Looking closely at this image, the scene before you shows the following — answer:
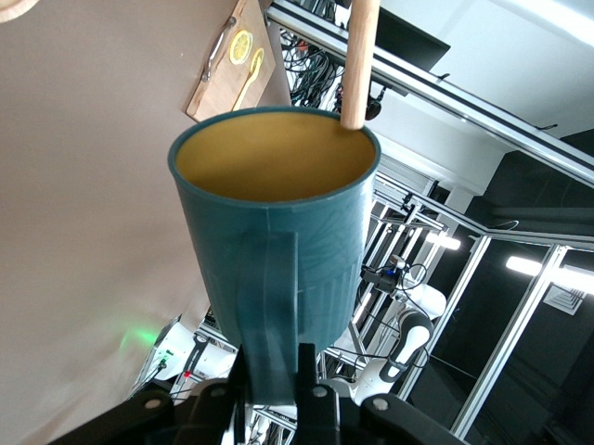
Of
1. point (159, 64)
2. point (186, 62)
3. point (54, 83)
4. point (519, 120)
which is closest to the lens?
point (54, 83)

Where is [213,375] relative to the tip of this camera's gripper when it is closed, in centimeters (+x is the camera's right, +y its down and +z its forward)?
(-30.3, 47.8, 112.8)

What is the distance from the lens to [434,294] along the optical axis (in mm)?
1203

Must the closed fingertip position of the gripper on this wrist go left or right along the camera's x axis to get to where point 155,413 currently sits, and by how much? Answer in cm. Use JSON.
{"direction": "left", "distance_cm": 3.2}

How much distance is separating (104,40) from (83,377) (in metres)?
0.685

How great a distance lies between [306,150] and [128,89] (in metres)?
0.380

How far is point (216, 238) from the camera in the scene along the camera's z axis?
0.388 ft

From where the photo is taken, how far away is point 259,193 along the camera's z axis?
0.554ft

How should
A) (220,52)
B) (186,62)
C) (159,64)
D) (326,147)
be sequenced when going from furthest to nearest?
(220,52), (186,62), (159,64), (326,147)

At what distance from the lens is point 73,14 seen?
32.3cm

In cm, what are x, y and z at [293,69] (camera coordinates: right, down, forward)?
(-2.0, -52.4, 119.9)

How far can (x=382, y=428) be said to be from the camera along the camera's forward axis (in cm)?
10.1

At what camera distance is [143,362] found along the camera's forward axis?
1172 millimetres

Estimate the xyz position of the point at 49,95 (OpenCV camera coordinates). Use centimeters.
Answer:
(-23.8, -12.5, 33.9)

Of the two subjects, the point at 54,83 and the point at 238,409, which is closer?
the point at 238,409

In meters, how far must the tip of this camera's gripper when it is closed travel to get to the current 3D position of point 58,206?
0.391

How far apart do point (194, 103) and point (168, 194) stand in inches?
7.69

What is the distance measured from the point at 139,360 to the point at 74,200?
0.838 metres

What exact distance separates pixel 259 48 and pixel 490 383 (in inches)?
56.73

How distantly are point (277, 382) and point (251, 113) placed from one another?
10.8 centimetres

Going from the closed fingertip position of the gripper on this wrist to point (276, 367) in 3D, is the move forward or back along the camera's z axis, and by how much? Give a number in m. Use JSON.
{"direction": "back", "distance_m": 0.047}

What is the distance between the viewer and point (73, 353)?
25.70 inches

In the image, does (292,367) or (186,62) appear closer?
(292,367)

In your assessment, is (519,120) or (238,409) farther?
(519,120)

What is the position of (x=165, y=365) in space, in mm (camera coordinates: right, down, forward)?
(-466, 484, 1242)

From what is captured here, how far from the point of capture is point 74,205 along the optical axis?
45.3cm

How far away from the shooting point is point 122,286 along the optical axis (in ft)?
2.377
